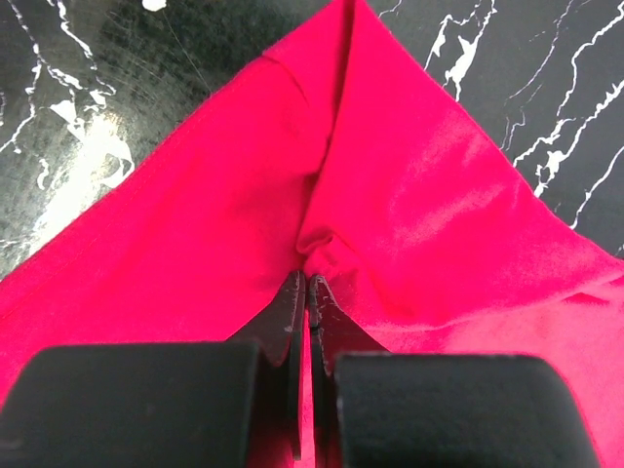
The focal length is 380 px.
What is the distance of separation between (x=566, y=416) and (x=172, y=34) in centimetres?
13.4

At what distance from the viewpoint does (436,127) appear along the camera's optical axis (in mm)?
142

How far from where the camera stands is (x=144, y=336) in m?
0.140

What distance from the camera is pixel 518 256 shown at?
16.2 centimetres

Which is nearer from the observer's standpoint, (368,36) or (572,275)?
(368,36)

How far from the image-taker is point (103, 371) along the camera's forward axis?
3.2 centimetres

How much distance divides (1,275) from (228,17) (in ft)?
0.374

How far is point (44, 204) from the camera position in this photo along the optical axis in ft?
0.404

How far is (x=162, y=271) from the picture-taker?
136 millimetres

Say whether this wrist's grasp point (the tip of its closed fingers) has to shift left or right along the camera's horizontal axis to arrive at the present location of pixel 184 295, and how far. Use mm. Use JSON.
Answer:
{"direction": "left", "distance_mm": 46}

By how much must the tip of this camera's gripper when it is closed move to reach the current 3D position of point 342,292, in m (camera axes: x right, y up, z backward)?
(0.014, -0.003, -0.003)

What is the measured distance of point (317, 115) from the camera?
0.436 feet

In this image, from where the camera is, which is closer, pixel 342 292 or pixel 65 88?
pixel 65 88

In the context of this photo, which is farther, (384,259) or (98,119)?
(384,259)

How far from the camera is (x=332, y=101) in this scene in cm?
13.3

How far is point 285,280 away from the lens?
140 millimetres

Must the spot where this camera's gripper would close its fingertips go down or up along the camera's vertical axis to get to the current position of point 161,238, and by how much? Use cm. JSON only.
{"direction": "up", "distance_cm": 1.9}

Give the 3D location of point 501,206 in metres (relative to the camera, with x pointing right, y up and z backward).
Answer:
(0.079, 0.013, -0.160)

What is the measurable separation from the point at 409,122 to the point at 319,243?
0.055 m

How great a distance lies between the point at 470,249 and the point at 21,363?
174 mm

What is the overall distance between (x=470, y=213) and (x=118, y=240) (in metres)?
0.134

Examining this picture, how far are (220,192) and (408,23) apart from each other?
0.295 feet

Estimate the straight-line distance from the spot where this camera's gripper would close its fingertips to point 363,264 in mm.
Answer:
23

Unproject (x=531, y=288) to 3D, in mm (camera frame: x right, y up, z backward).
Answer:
(93, -22, -161)

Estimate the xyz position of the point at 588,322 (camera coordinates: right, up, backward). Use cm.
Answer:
(14.8, -4.6, -20.2)
